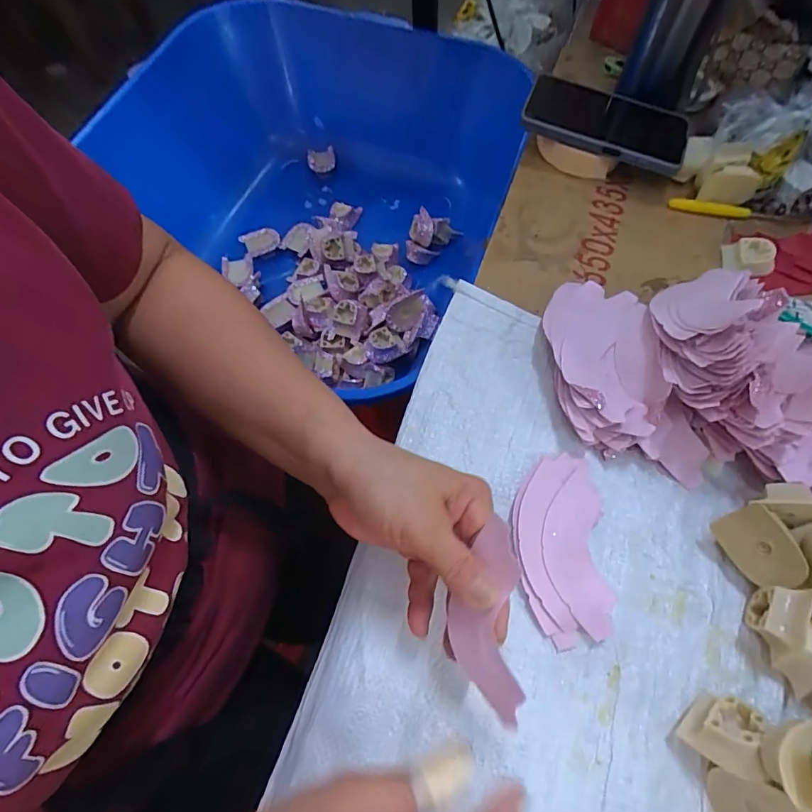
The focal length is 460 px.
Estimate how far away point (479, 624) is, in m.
0.242
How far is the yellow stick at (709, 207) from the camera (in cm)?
46.4
